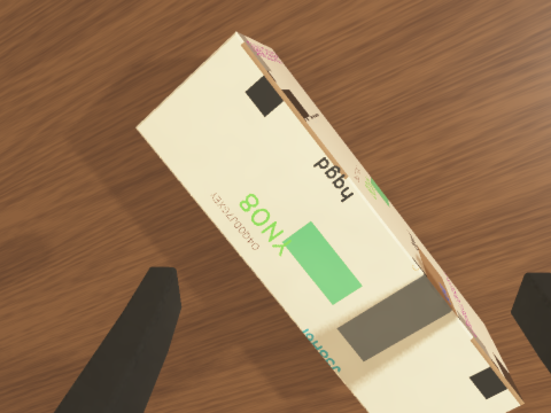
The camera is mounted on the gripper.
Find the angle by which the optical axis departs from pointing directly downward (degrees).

18

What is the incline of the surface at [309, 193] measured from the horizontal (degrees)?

0

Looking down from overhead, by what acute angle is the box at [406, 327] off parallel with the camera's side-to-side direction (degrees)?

51

